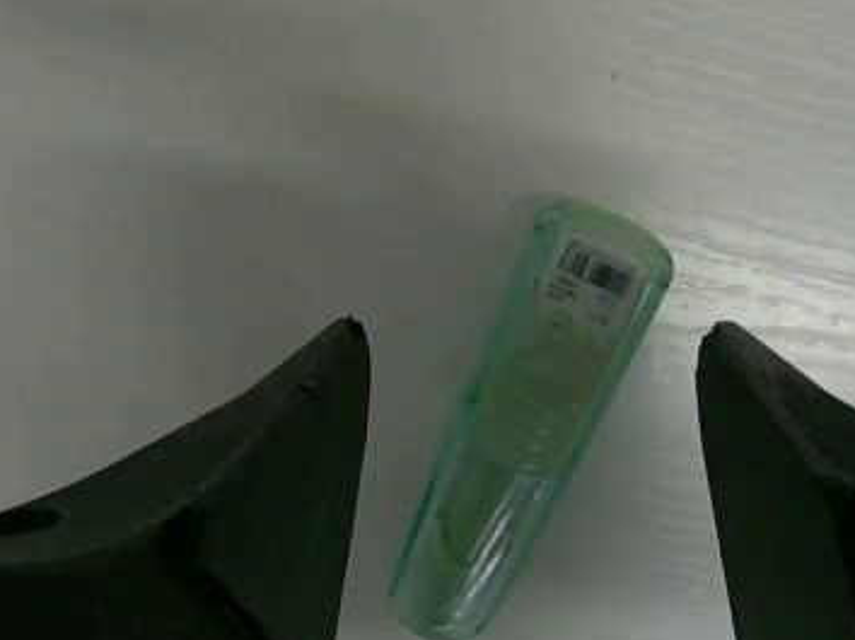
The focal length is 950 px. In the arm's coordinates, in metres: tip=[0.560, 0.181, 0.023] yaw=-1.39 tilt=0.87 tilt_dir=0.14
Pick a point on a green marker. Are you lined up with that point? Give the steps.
Green marker: pixel (590, 281)
Going straight down, the gripper lands at: (528, 325)
Gap right in the image ~ 0.011 m
Gap up in the image ~ 0.008 m
Image right, in the arm's axes = (cos(yaw), sin(yaw)) = (cos(-1.39), sin(-1.39)) = (0.180, -0.984)
Image up, in the arm's axes = (-sin(yaw), cos(yaw)) = (0.984, 0.180)
Move = gap right * image right + gap up * image up = 0.011 * (0.180, -0.984) + 0.008 * (0.984, 0.180) = (0.010, -0.009) m
Target = tip + move = (0.560, 0.181) + (0.010, -0.009) = (0.570, 0.172) m
Distance to move = sqrt(0.010**2 + (-0.009)**2) = 0.013 m
Lined up (within 0.02 m)? 0.013 < 0.02, so yes
